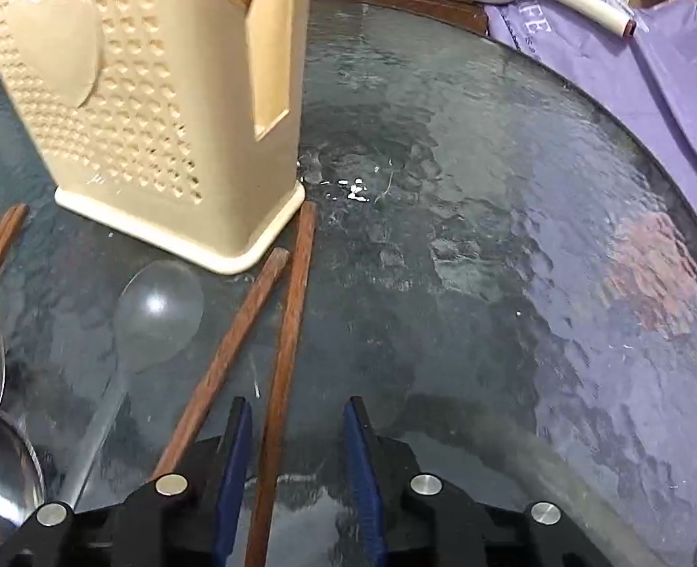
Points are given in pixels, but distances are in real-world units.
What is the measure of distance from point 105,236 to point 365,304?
0.418 ft

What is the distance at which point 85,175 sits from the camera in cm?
15.2

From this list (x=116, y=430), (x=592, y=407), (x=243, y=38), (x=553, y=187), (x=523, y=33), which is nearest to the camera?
(x=243, y=38)

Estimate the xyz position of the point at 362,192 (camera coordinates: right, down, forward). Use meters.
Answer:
(0.008, -0.046, 0.201)

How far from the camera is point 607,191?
0.781 feet

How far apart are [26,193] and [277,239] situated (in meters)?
0.168

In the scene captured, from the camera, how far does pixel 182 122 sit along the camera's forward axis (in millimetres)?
106

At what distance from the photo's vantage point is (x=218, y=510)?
2.59 inches

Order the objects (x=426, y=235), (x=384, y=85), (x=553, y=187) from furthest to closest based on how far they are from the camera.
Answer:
1. (x=384, y=85)
2. (x=553, y=187)
3. (x=426, y=235)

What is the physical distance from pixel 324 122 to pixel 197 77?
0.515ft

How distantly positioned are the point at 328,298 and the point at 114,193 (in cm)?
10.6

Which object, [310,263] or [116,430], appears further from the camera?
[310,263]

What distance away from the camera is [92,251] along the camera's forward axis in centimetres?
16.3

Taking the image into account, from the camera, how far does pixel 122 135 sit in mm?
120

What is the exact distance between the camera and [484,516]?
66 millimetres

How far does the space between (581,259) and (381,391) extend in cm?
13.6

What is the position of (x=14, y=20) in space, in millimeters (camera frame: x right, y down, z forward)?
(-115, -100, 84)

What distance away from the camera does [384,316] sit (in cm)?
15.8

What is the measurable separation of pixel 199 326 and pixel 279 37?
0.359 ft

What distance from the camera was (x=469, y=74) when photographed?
32.1cm

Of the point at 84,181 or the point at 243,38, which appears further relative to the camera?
the point at 84,181

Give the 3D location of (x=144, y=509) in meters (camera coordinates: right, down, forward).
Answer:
(-0.037, 0.042, 0.059)
